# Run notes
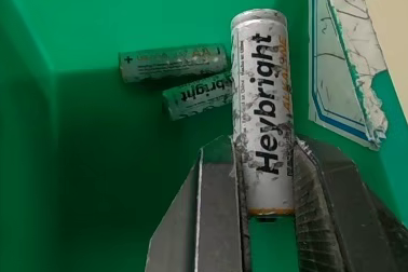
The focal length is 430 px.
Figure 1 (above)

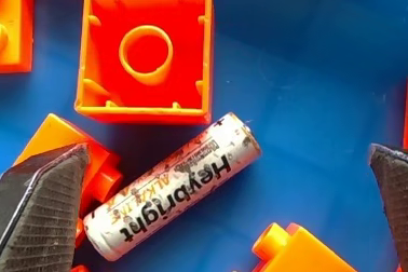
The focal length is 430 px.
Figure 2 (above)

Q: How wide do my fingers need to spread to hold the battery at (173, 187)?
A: 0.014m
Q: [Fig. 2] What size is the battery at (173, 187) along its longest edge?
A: 0.051m
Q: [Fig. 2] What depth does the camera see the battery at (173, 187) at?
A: 0.112m
